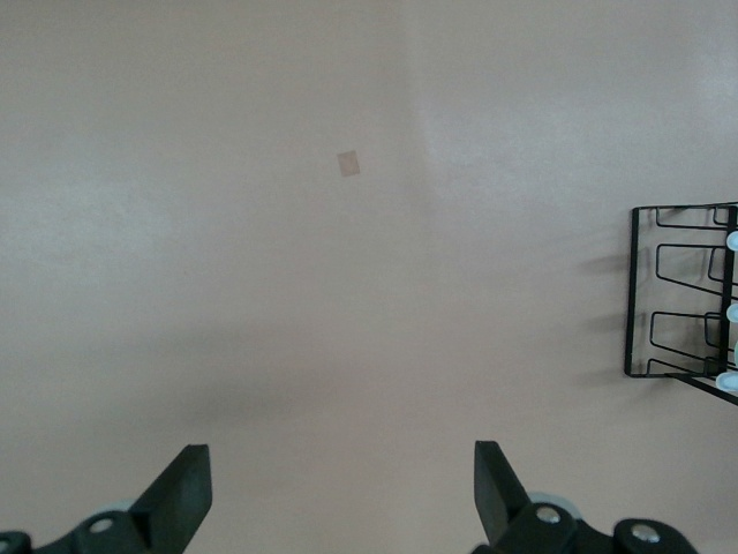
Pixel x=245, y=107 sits 0.558 metres from the camera.
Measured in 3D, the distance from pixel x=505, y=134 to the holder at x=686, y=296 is 0.324 metres.
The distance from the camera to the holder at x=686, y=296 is 0.589 metres.
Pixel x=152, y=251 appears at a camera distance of 0.575 metres.
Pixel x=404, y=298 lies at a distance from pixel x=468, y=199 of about 0.152 metres.
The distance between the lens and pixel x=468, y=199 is 0.573 metres.
